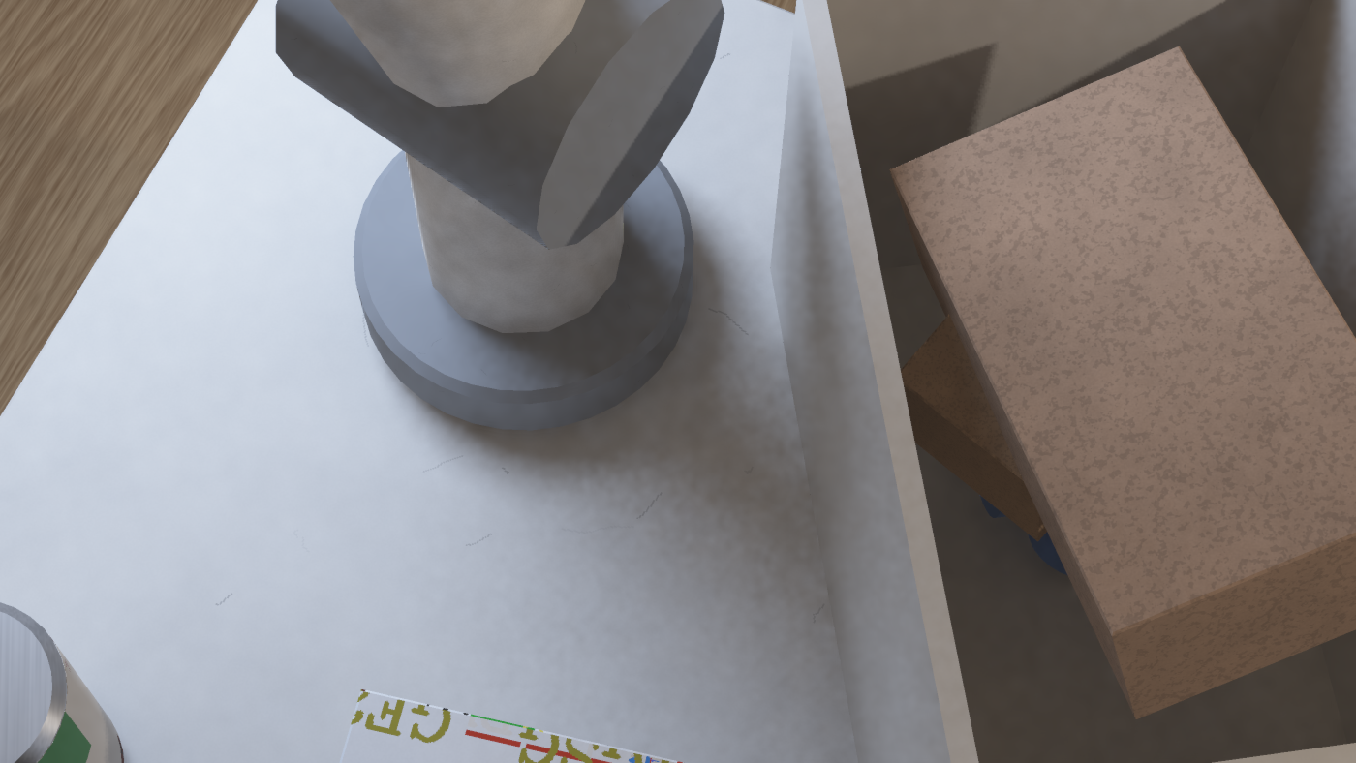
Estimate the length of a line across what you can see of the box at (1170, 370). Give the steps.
True size: about 20.6 cm
Edges: (1045, 103), (1303, 651)
Size in the image = sqrt((1303 - 1045)^2 + (651 - 103)^2) = 606 px
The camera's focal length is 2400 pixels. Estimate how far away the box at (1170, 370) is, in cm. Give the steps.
Depth = focal length * true size / size in the image = 2400 * 20.6 / 606 = 81.6 cm
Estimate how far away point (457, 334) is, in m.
0.980
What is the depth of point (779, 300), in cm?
101.5
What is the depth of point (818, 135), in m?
0.831
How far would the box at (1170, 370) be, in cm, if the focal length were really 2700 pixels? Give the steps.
Depth = focal length * true size / size in the image = 2700 * 20.6 / 606 = 91.8 cm
